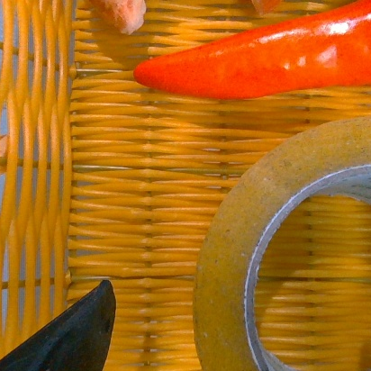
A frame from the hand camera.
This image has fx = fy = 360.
1. How much should the hand move up or down, in its own frame, to line up with the carrot @ <323, 50> in centimeters? No need to be exact. Answer in a sentence.
That's 6 centimeters up, gripper frame.
2. I need the approach-axis distance from the fingertips to the carrot @ <323, 50>. Answer in centimeters. No need to be exact. Tell me briefly.
Looks like 7 centimeters.
3. What's the fingertip-to-target distance if the target is the roll @ <232, 270> in centimeters? No need to be exact. Tell me briefly.
Estimated at 1 centimeter.
4. Left or right: where is the carrot @ <323, 50> relative to the jaws? Answer in a sentence.
The answer is right.
